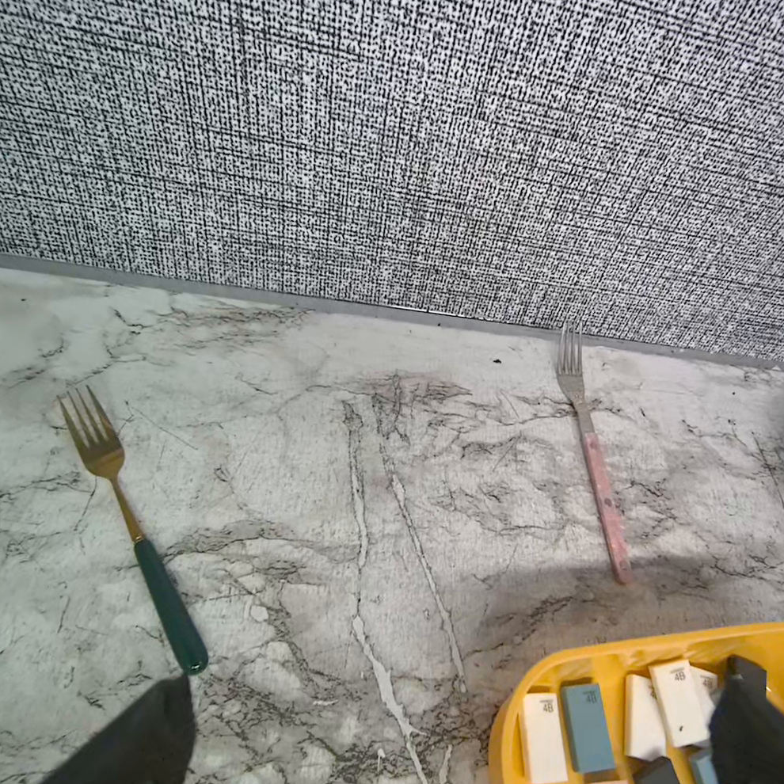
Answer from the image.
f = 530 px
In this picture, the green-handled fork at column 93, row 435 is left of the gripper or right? Should be left.
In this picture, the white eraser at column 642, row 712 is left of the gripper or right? Should be right.
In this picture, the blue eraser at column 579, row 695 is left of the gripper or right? Should be right.
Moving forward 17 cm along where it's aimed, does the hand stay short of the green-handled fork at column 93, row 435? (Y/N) Y
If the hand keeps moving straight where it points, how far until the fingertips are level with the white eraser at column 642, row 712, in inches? I'd say 5.9 in.
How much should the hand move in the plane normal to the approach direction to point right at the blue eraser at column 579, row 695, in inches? The alignment correction needed for the blue eraser at column 579, row 695 in the tool frame is 3.3 in to the right and 8.1 in down.
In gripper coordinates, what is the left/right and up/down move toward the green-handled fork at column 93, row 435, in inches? Move 9.0 in to the left and 3.5 in down.
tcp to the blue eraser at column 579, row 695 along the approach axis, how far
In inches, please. Estimated 5.8 in.
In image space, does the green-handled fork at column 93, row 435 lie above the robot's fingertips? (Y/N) Y.
